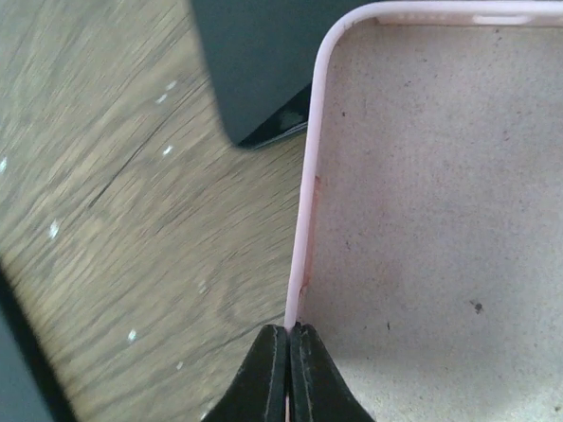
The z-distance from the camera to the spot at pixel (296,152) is 15 cm.
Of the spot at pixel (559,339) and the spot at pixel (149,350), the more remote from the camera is the spot at pixel (149,350).
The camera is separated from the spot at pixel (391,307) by 10 cm.
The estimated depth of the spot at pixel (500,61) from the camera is 8 cm.
